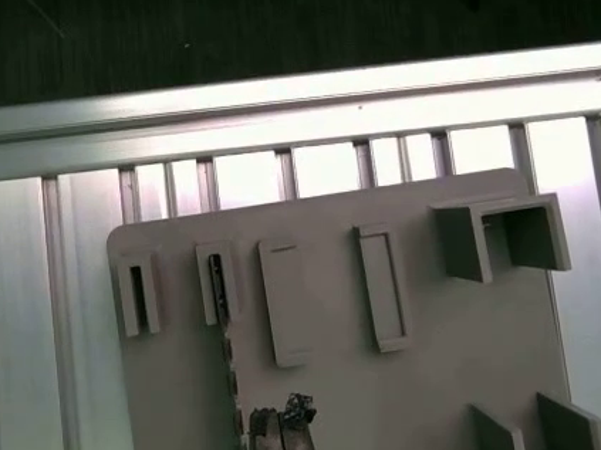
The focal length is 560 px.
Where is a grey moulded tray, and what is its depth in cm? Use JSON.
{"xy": [394, 304], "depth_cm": 26.0}
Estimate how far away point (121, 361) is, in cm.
27.3
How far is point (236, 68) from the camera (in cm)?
110.2
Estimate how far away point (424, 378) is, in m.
0.266
